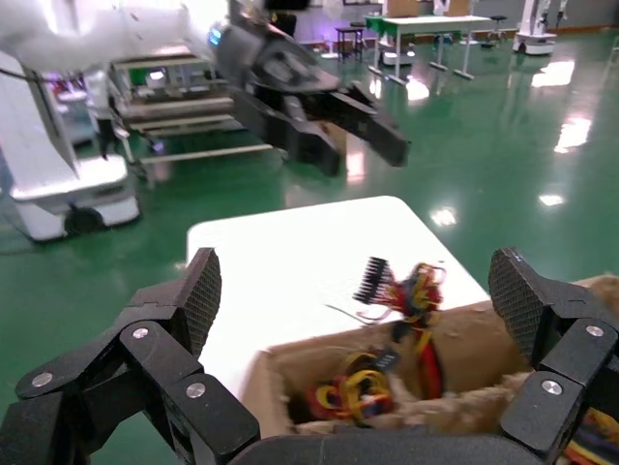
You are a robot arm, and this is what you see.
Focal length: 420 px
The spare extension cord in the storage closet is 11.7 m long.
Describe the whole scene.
Two black gripper jaws frame a cardboard box with bundles of red, yellow and black wires, next to a white tabletop. A white robot arm with a dark gripper reaches in from the upper left. Behind it, a shiny green floor stretches back to more tables, stools and equipment.
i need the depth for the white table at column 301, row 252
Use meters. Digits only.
0.94
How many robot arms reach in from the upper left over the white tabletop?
One
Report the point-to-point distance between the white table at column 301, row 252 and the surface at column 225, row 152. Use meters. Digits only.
2.30
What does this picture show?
A gripper's view of a white table and a cardboard box holding colorful wires, with a robot arm nearby in a room with a green floor.
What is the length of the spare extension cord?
11.7 m
